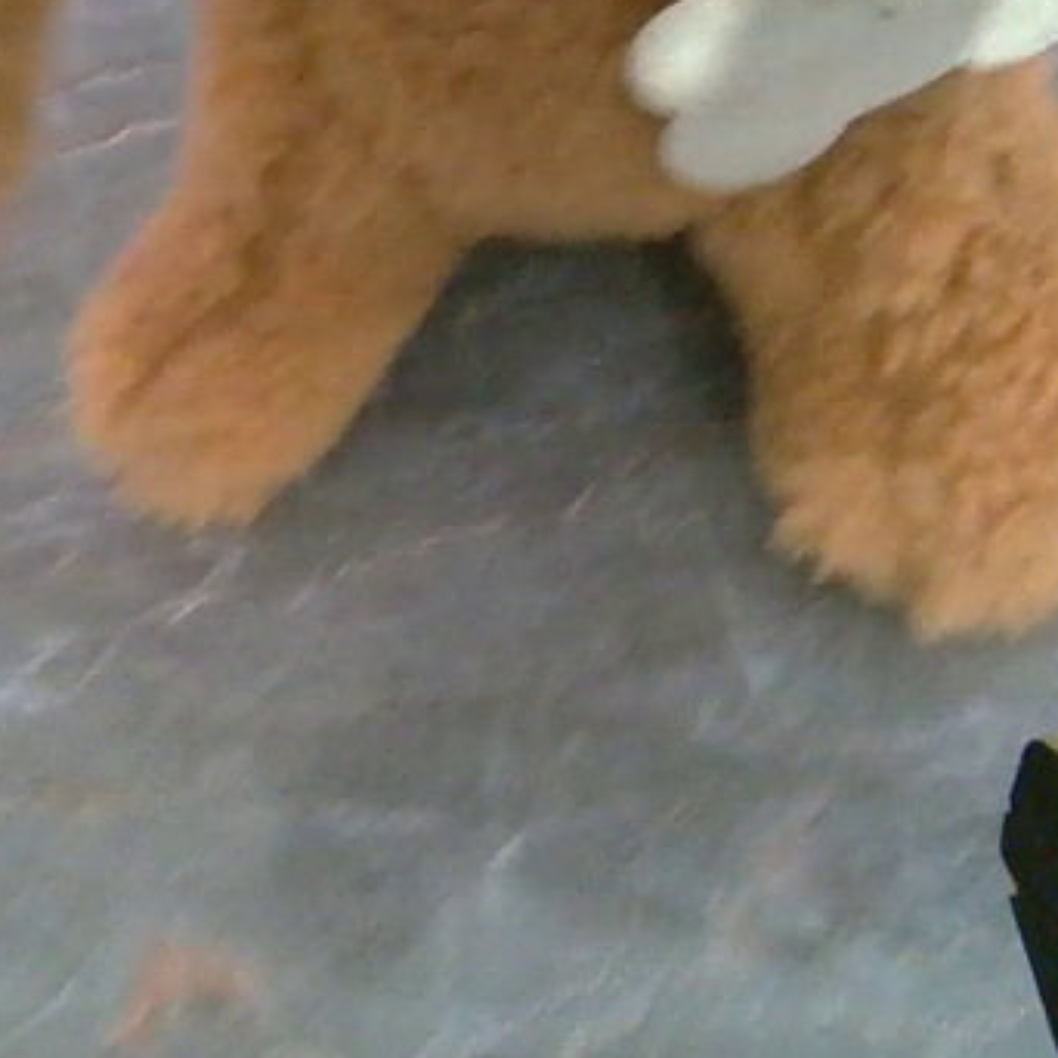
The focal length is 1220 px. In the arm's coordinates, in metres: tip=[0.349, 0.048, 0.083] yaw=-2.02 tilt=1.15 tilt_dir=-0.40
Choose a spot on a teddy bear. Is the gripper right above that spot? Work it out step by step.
Teddy bear: at (589, 75)
Spot straight below the gripper: (481, 1016)
Error right in the picture: about 0.022 m
Error up in the picture: about 0.072 m
Picture right, in the arm's axes = (cos(yaw), sin(yaw)) = (cos(-2.02), sin(-2.02)) = (-0.434, -0.901)
Picture up, in the arm's axes = (-sin(yaw), cos(yaw)) = (0.901, -0.434)
Move = error right * picture right + error up * picture up = 0.022 * (-0.434, -0.901) + 0.072 * (0.901, -0.434) = (0.055, -0.051) m
New position = tip + move = (0.349, 0.048) + (0.055, -0.051) = (0.404, -0.003) m
Distance to move = sqrt(0.055^2 + (-0.051)^2) = 0.075 m
Lined up (within 0.02 m)? 0.075 >= 0.02, so no
